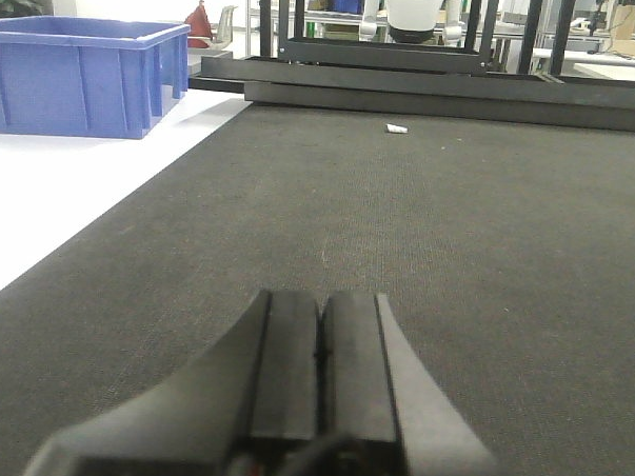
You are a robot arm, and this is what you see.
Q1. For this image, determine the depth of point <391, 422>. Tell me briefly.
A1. 76 mm from the camera.

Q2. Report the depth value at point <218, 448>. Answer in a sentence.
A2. Its depth is about 64 mm.

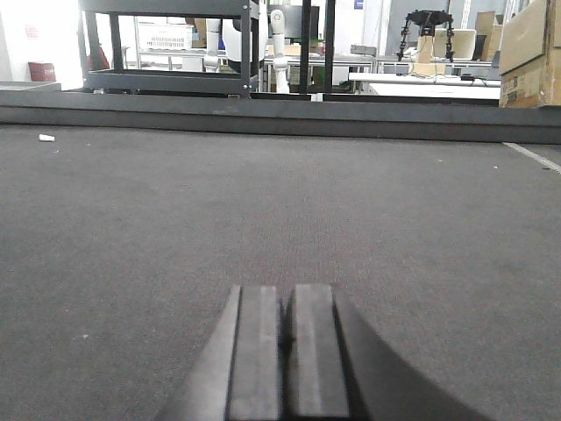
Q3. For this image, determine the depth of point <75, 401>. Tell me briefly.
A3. 280 mm from the camera.

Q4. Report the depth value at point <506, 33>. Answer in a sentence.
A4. Its depth is about 1128 mm.

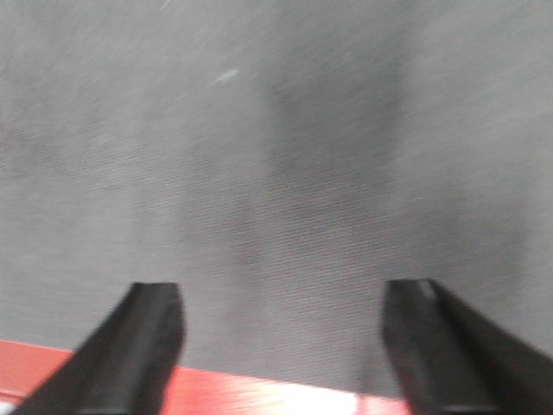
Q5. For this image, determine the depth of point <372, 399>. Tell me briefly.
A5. 190 mm from the camera.

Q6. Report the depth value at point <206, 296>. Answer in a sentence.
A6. Its depth is about 198 mm.

